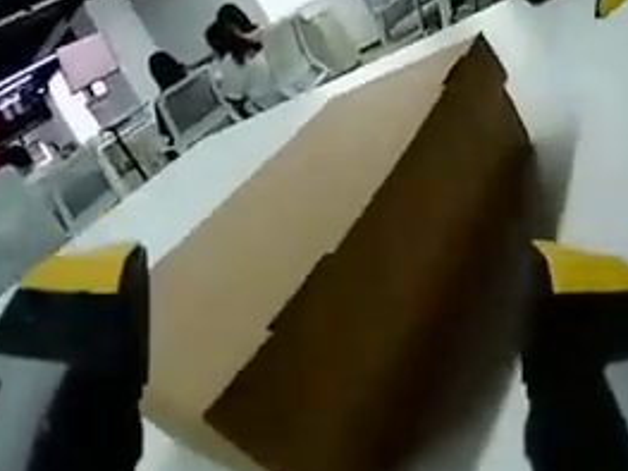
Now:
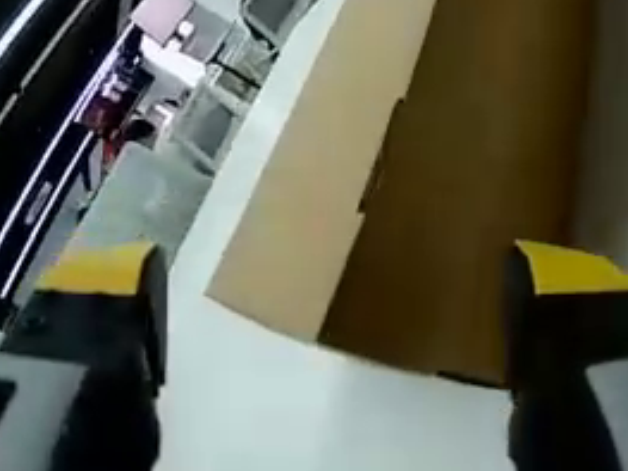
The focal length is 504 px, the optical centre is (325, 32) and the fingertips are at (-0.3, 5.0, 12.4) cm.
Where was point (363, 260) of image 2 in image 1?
[258, 368]
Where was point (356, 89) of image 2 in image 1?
[280, 227]
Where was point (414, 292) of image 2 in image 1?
[291, 416]
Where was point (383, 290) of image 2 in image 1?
[266, 400]
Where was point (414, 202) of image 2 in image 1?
[310, 347]
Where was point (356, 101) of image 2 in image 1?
[278, 237]
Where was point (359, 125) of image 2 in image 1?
[276, 258]
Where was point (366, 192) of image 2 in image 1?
[278, 316]
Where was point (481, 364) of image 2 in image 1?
out of view
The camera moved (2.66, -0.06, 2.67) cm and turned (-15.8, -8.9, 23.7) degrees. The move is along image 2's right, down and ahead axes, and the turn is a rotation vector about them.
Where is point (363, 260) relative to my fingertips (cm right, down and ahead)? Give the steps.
In image 1: (258, 368)
Lens distortion: too large to triangulate
Depth ≈ 13.2 cm
Right of the camera ≈ 1.1 cm
Down from the camera ≈ 6.4 cm
From the fingertips = (right, down, depth) - fingertips = (1.1, 6.4, 13.2) - (-0.3, 5.0, 12.4) = (1.4, 1.4, 0.8) cm
Would the fingertips close on that exact spot? maybe
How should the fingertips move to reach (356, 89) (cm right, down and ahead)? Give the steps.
In image 1: (280, 227)
Lens distortion: small
Without the rotation = (280, 227) rotated by (15.8, 8.9, -23.7) degrees = (407, 69)
Shift in x = 407 - 356 = 51 px
Pixels from centre = 407 - 325 = 82 px
Depth = (focal length · move right - pixels from centre · move ahead) / shift = (504 · 2.66 - 82 · 2.67) / 51 = (1340.64 - 218.94) / 51 = 1121.7 / 51 = 22.0 cm
Right of the camera = (x - centre x) · depth / focal length = (356 - 325) · 22.0 / 504 = 1.4 cm
Down from the camera = (y - centre y) · depth / focal length = (89 - 32) · 22.0 / 504 = 2.5 cm
From the fingertips = (right, down, depth) - fingertips = (1.4, 2.5, 22.0) - (-0.3, 5.0, 12.4) = (1.7, -2.5, 9.6) cm
Would the fingertips close on that exact spot? no
